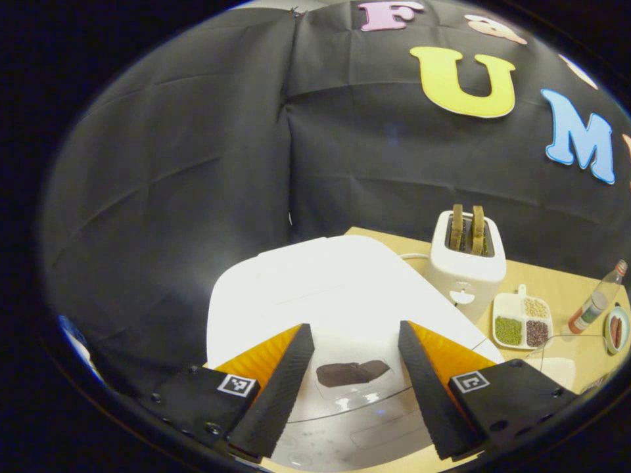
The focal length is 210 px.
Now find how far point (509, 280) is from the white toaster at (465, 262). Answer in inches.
They're about 12.2in apart.

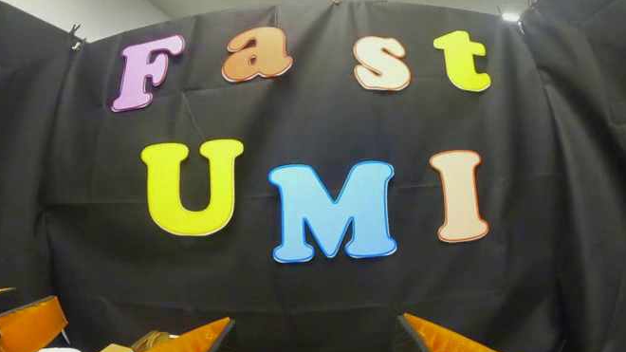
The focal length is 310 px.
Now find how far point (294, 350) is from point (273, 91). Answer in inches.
They're about 36.5in apart.

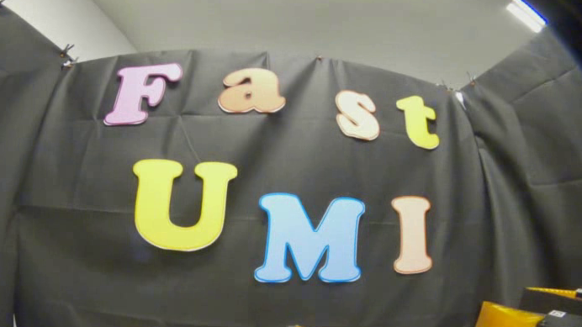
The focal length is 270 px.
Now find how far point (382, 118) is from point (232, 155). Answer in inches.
They're about 25.1in apart.

